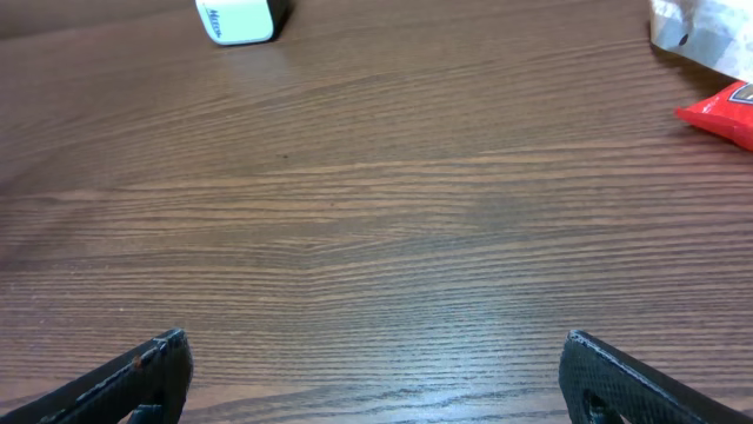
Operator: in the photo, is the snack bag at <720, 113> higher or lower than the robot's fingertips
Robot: In the photo, the snack bag at <720, 113> appears higher than the robot's fingertips.
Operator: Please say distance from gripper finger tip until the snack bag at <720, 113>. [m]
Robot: From the fingertips, the distance to the snack bag at <720, 113> comes to 0.270 meters.
